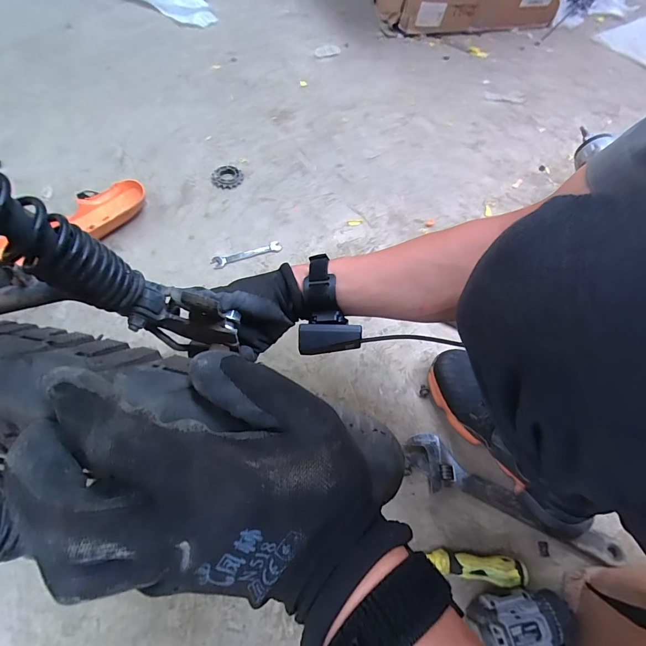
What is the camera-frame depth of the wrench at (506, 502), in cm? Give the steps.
Edge pixels: (406, 440), (616, 565)
Actual size parallel to the image plane ≈ 33.0 cm
Apparent size = √((616 − 406)² + (565 − 440)²) = 244 px
Focal length ≈ 360 px
Distance from the camera = focal length × actual size ÷ apparent size = 360 × 33.0 ÷ 244 = 48.7 cm
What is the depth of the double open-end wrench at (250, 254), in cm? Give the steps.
Edge pixels: (211, 264), (281, 246)
Actual size parallel to the image plane ≈ 13.9 cm
Apparent size = √((281 − 211)² + (264 − 246)²) = 72 px
Distance from the camera = focal length × actual size ÷ apparent size = 360 × 13.9 ÷ 72 = 69.5 cm
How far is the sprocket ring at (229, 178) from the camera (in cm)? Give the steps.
Edge pixels: (210, 177), (243, 177)
Actual size parallel to the image plane ≈ 7.1 cm
Apparent size = 243 − 210 = 33 px
Distance from the camera = focal length × actual size ÷ apparent size = 360 × 7.1 ÷ 33 = 77.5 cm
